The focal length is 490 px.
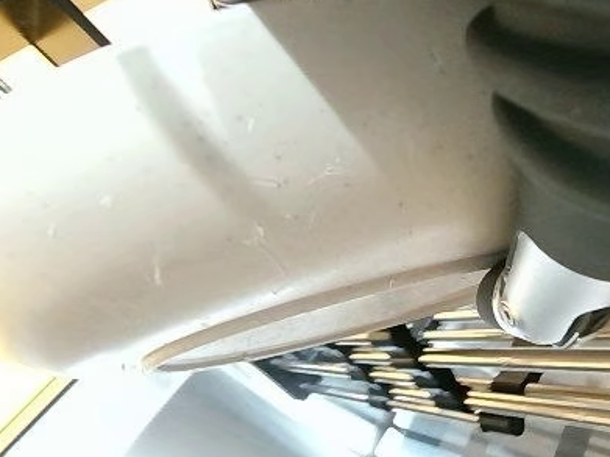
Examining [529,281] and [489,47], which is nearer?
[489,47]

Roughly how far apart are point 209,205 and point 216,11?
34 mm

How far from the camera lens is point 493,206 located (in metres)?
0.093

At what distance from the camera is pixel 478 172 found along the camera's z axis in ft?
0.295

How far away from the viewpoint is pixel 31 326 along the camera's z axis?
111 millimetres

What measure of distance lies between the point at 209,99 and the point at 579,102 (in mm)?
61

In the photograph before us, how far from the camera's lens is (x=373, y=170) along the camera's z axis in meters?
0.090

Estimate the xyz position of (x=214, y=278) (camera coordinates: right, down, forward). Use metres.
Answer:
(-0.018, 0.010, 0.102)

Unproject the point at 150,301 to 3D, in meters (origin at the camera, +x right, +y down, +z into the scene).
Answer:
(-0.031, 0.015, 0.107)

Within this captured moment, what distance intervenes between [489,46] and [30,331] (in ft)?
0.346

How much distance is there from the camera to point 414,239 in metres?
0.096

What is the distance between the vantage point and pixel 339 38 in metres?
0.085

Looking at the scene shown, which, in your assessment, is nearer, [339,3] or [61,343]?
[339,3]

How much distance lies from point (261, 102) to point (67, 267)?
1.98 inches

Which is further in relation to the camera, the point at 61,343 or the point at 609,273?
the point at 61,343

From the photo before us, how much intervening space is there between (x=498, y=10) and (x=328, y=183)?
0.042m

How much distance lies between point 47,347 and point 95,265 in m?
0.026

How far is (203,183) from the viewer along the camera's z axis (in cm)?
9.4

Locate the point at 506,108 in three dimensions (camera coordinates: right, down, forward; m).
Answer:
(0.029, -0.017, 0.067)

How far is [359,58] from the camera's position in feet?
0.280

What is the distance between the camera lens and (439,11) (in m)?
0.080
